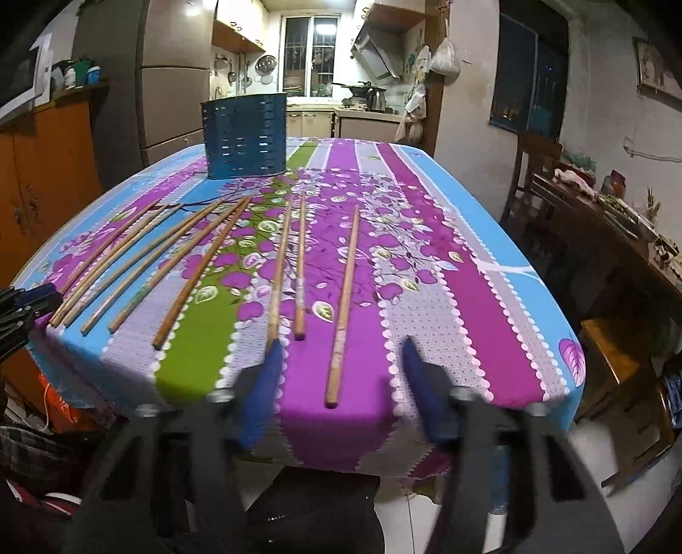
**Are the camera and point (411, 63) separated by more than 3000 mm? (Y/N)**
N.

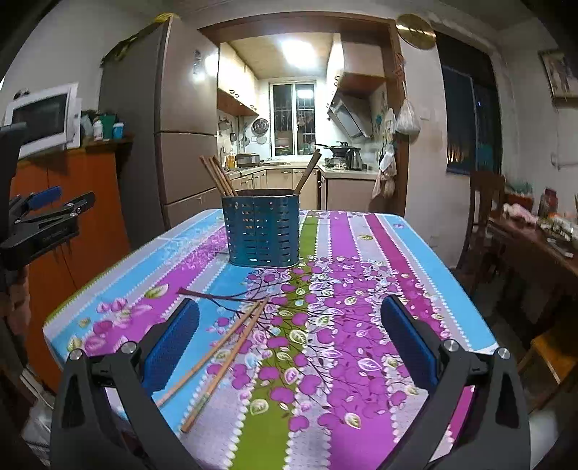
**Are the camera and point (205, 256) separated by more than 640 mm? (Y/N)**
N.

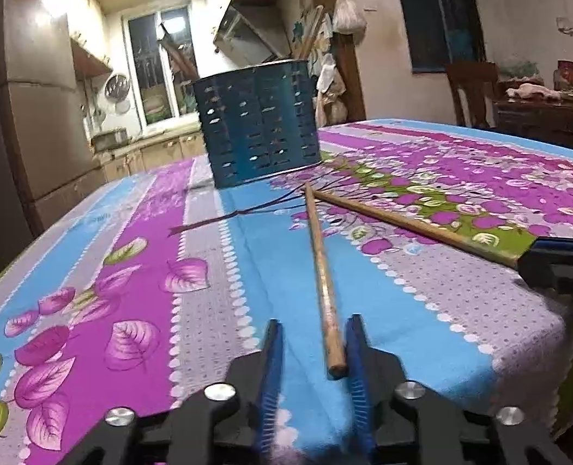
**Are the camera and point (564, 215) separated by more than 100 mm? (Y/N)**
Y.

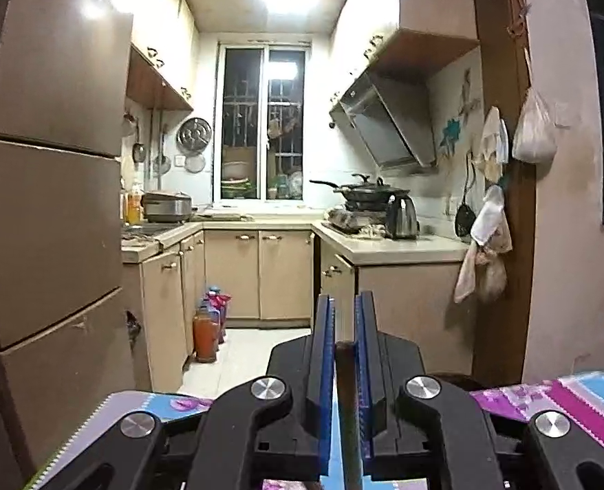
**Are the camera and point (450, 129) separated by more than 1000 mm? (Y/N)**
Y.

